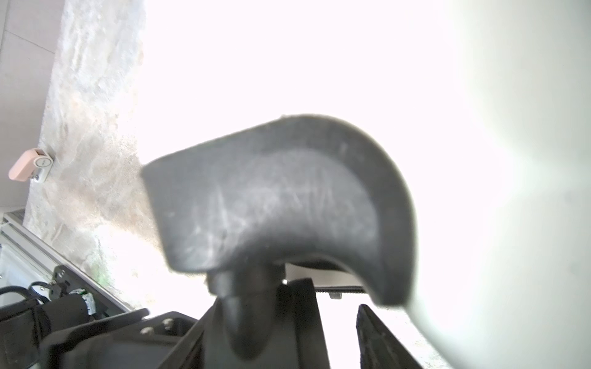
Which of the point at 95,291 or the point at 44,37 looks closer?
the point at 95,291

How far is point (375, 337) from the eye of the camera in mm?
72

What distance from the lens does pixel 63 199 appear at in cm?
41.6

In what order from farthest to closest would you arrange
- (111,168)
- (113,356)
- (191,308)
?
1. (111,168)
2. (191,308)
3. (113,356)

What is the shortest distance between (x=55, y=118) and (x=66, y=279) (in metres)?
0.301

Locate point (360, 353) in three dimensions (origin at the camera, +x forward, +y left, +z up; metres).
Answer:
(0.087, -0.032, -0.061)

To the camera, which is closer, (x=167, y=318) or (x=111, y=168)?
(x=167, y=318)

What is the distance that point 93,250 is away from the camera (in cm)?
39.5

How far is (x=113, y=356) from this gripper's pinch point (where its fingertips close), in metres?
0.103

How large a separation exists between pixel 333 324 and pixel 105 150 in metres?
0.465

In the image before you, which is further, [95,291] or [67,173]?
[67,173]

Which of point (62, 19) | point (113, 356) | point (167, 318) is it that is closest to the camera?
point (113, 356)

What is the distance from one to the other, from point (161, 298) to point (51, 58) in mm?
498

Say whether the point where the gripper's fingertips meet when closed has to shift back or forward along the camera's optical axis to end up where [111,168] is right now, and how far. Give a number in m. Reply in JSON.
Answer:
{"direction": "forward", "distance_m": 0.279}

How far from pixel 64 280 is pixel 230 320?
548mm

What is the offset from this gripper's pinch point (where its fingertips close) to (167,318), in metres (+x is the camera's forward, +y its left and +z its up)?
(0.071, 0.092, -0.038)

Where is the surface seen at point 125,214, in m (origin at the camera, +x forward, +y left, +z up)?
(0.366, 0.281, -0.026)

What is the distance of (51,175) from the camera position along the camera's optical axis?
0.425 m

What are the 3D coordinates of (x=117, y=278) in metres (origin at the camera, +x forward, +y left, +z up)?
(0.377, 0.304, -0.136)

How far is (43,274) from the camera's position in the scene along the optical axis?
0.436m

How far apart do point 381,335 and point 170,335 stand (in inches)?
5.68

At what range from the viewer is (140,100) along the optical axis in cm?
34.8

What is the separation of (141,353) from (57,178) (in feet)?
1.628

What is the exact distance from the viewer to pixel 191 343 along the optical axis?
0.231 feet

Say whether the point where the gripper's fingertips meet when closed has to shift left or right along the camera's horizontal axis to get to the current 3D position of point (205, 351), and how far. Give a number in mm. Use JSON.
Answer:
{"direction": "left", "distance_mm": 23}

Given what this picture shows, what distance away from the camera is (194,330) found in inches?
3.05

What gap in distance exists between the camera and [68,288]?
0.397m
